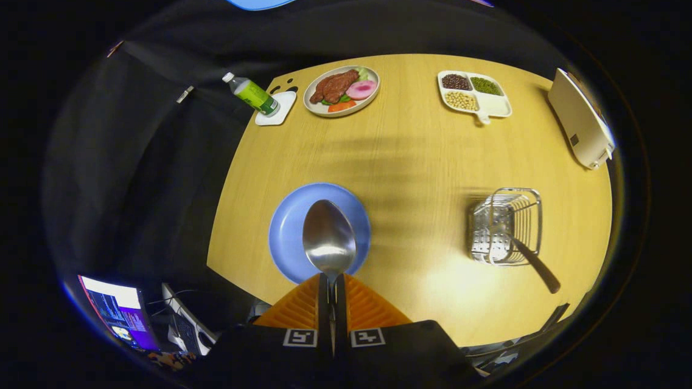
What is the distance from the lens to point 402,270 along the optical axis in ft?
0.904

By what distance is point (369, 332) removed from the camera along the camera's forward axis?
2.45 inches

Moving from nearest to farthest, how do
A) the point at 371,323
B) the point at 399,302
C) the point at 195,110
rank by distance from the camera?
1. the point at 371,323
2. the point at 399,302
3. the point at 195,110

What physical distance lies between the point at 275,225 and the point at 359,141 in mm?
253

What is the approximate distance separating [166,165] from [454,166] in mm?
1005

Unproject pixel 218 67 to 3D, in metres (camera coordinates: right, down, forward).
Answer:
(-0.525, -0.630, 0.539)

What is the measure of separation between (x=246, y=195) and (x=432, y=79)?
567 millimetres

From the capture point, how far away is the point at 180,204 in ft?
2.208

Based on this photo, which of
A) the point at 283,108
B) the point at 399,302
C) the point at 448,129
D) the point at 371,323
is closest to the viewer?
the point at 371,323

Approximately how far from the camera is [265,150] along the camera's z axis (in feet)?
1.634

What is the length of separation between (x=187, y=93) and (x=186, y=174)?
451 millimetres

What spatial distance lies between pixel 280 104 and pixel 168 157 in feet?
1.923

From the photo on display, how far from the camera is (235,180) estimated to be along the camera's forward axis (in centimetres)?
50.8

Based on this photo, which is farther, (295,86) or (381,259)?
(295,86)

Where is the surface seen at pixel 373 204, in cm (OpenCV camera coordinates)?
(4.6, 1.9, 33.4)

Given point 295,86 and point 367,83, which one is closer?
point 367,83

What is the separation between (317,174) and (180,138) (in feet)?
2.490

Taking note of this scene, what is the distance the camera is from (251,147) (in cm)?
52.9

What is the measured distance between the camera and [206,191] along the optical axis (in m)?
0.796

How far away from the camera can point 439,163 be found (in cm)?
30.4

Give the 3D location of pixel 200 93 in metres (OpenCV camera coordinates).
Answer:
(-0.675, -0.564, 0.633)

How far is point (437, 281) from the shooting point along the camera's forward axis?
246 millimetres

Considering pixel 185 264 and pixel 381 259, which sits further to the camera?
pixel 185 264
